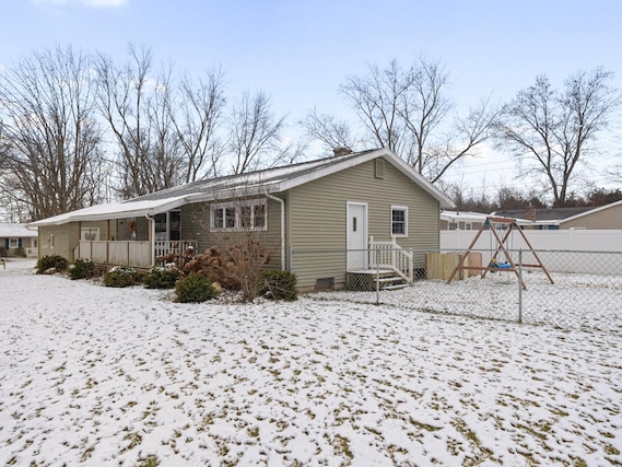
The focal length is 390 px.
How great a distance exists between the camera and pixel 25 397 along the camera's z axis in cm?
379

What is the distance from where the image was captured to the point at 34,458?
9.24 feet

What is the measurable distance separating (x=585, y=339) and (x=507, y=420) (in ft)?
10.4

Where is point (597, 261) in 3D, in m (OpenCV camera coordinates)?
(11.03, 1.10, 15.27)

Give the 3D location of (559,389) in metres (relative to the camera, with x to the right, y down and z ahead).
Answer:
(2.42, 1.52, 3.85)

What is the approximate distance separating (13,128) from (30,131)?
3.90ft

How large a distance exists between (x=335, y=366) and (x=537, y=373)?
7.16 feet

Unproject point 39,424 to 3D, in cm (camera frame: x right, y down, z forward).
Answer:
(-233, 164, 328)

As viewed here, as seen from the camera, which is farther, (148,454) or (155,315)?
(155,315)

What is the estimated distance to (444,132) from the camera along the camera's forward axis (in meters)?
28.0

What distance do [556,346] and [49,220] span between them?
21.4 metres

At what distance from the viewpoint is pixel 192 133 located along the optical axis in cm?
2985

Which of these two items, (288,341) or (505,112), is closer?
(288,341)

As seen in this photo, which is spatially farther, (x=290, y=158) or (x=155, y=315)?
(x=290, y=158)

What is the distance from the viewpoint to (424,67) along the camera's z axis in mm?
27785

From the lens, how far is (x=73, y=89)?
2767cm

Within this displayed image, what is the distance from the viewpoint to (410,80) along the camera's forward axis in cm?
2809

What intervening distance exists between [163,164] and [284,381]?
28.0 metres

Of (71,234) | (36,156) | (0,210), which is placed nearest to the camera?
(71,234)

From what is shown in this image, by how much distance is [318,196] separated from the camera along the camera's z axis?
1018 centimetres

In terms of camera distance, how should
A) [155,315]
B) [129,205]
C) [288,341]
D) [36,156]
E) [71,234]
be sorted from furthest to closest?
1. [36,156]
2. [71,234]
3. [129,205]
4. [155,315]
5. [288,341]

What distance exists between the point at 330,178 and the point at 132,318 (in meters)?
5.95

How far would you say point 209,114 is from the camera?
30.0m
